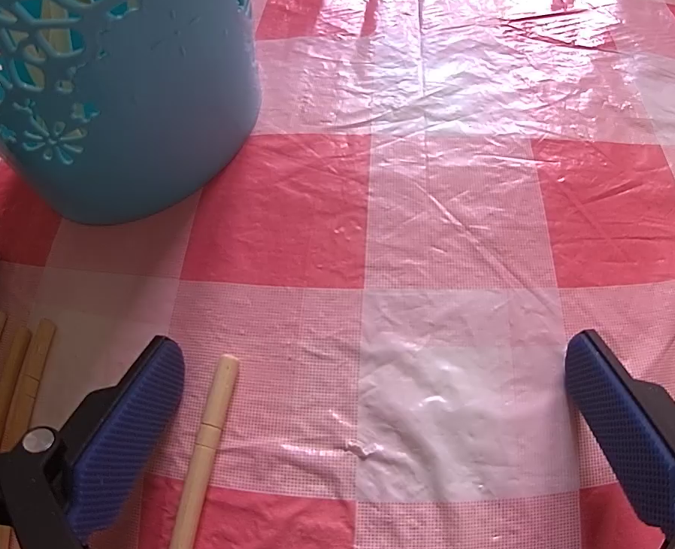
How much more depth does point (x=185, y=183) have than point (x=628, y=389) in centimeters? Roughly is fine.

6 centimeters

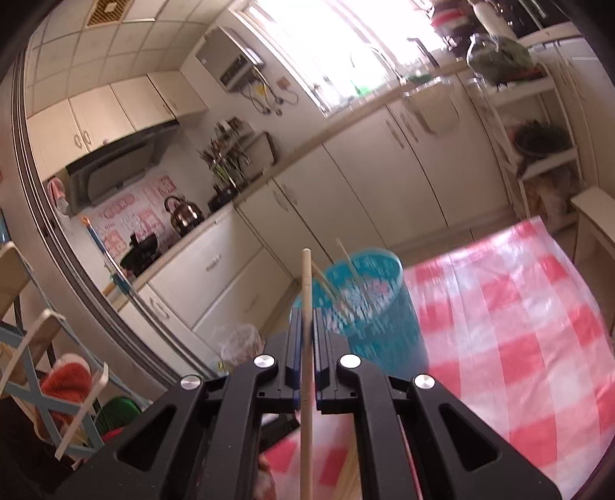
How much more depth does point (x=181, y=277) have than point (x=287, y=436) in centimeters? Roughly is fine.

91 centimeters

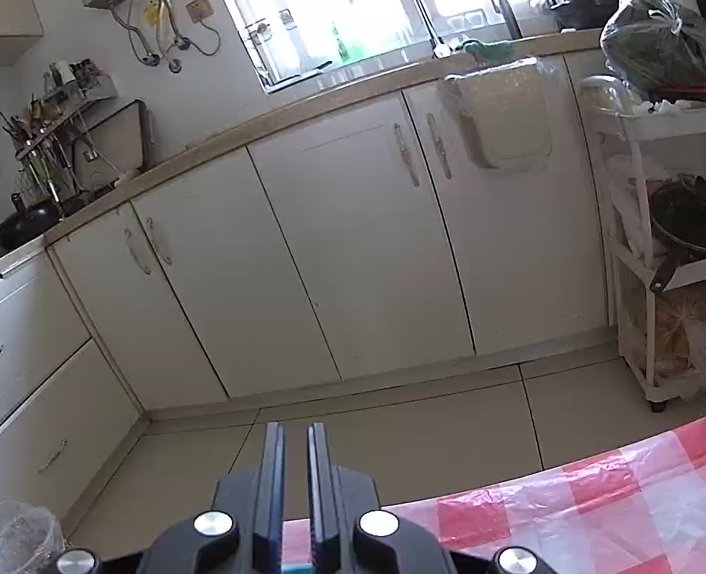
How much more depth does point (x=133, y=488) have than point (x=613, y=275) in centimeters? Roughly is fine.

20 centimeters

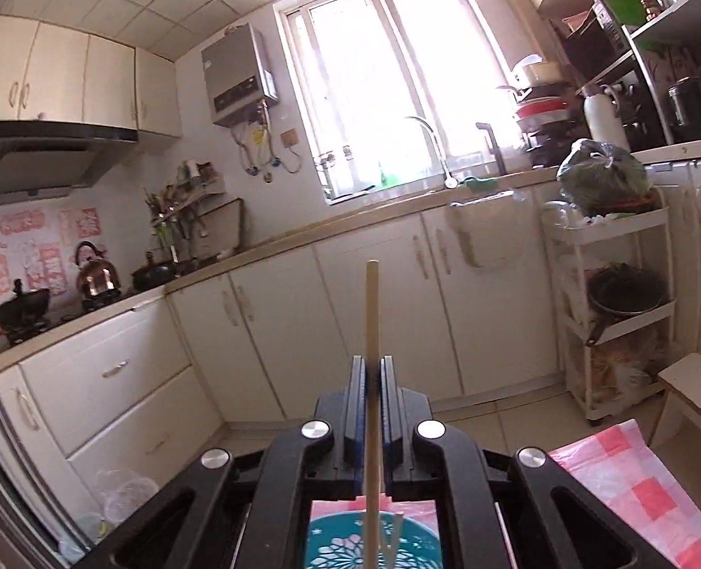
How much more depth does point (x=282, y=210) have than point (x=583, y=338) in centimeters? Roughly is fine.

94 centimeters

